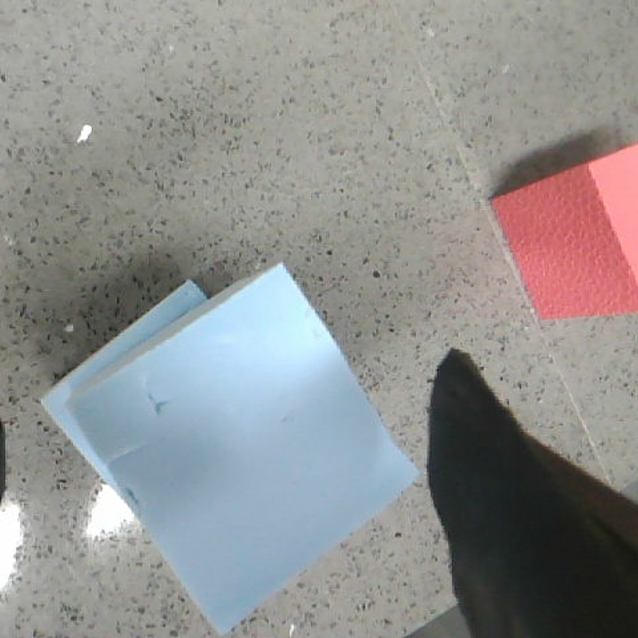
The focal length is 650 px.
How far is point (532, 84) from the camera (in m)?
0.311
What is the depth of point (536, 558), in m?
0.077
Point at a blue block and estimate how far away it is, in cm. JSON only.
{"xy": [225, 415], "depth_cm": 14.2}
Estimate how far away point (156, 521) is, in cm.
13.8
